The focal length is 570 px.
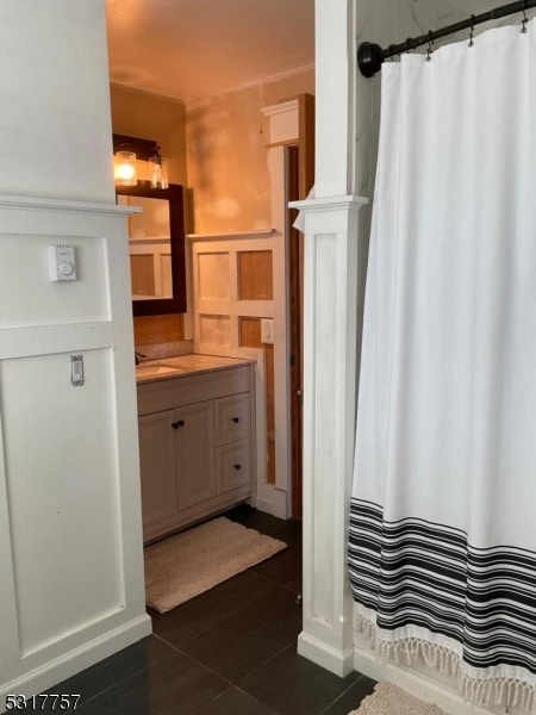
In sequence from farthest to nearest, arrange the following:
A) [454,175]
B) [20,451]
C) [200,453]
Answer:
[200,453], [20,451], [454,175]

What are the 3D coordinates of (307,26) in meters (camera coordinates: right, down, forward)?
(0.18, -1.45, 2.51)

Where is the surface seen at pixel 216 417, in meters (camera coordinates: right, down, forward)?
(-0.29, 0.33, 3.14)

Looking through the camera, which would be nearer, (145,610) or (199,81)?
(145,610)

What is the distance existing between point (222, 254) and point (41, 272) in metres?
1.66

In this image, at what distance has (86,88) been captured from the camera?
6.15 feet

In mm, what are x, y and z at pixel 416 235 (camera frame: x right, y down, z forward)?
(418, -344, 1610)

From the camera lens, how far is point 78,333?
6.25 feet

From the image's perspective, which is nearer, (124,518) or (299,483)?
(124,518)

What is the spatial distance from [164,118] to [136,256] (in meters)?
0.85

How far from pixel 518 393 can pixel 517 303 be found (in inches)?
9.1

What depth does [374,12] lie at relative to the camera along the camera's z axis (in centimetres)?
177

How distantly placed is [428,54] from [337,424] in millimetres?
1119

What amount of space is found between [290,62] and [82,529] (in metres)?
2.42

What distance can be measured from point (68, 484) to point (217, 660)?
83cm

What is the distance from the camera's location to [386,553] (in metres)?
1.72

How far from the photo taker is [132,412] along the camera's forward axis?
2.09 metres

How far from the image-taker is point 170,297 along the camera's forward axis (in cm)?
342

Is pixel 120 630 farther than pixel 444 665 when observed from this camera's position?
Yes

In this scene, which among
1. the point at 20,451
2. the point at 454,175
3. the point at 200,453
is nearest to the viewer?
the point at 454,175

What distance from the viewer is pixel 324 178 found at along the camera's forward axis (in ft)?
5.97

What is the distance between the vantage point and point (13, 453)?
70.3 inches

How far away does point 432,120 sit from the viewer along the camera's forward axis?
5.08 ft
